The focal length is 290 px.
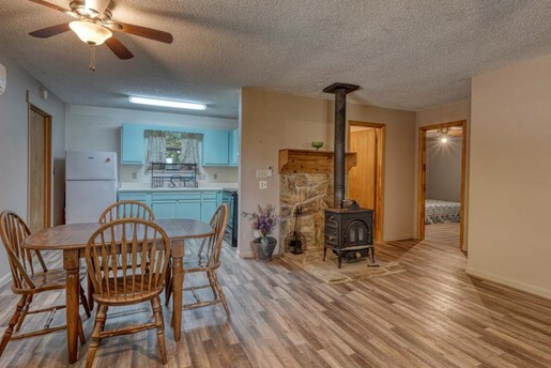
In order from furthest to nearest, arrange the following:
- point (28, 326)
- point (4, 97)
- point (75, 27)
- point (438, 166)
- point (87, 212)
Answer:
point (438, 166)
point (87, 212)
point (4, 97)
point (28, 326)
point (75, 27)

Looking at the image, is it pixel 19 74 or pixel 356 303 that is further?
pixel 19 74

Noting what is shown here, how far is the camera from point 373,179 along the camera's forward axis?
5372 mm

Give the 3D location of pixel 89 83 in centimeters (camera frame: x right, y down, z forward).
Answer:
(-261, -141, 404)

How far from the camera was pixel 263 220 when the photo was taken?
4.09m

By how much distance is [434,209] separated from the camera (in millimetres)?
6809

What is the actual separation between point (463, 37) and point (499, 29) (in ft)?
0.81

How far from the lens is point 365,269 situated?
3.66 meters

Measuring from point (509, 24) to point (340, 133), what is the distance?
2170mm

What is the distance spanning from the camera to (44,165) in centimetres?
448

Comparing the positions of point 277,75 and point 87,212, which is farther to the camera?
point 87,212

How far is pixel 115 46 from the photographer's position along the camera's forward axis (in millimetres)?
2150

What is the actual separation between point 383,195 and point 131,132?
4850mm

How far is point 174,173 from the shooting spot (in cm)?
605

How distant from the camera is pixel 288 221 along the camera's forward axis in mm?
4469

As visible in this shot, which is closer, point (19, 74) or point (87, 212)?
point (19, 74)

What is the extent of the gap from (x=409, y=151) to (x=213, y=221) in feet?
13.7

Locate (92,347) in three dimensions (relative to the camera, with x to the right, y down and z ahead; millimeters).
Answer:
(-1094, 974, 1755)

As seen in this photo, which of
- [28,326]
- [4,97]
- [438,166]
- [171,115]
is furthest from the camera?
[438,166]

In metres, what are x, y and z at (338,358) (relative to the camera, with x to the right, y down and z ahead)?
(0.42, 1.16, 1.94)

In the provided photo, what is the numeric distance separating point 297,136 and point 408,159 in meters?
2.34

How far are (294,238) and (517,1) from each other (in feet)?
11.6

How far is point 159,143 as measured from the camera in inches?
228
